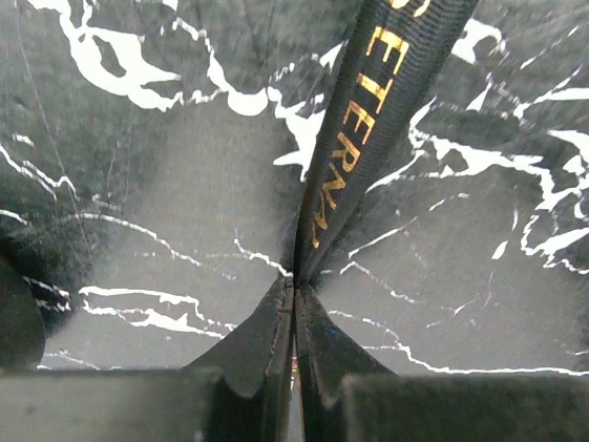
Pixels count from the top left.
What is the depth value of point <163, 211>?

13.9 cm

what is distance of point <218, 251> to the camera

14.5 cm

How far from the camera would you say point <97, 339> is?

17.9 cm

